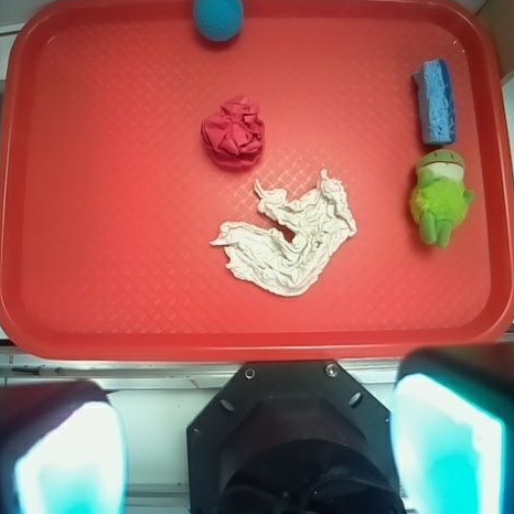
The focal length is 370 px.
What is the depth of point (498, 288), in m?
0.308
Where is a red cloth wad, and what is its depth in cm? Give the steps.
Location: (233, 131)
Edge pixels: (223, 104), (246, 169)
Apparent size = sqrt((246 - 223)^2 + (169 - 104)^2) = 69 px
Actual size ≈ 5.7 cm
Distance = focal length * actual size / apparent size = 370 * 5.7 / 69 = 30.6 cm
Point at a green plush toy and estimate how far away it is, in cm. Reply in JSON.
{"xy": [441, 195], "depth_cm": 28.9}
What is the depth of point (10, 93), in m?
0.307
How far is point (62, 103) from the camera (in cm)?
32.1
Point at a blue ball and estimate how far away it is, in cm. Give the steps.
Location: (218, 11)
Edge pixels: (194, 13), (243, 13)
Apparent size = 243 - 194 = 49 px
Actual size ≈ 4.2 cm
Distance = focal length * actual size / apparent size = 370 * 4.2 / 49 = 31.7 cm
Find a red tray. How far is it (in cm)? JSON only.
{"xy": [93, 295], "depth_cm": 30.9}
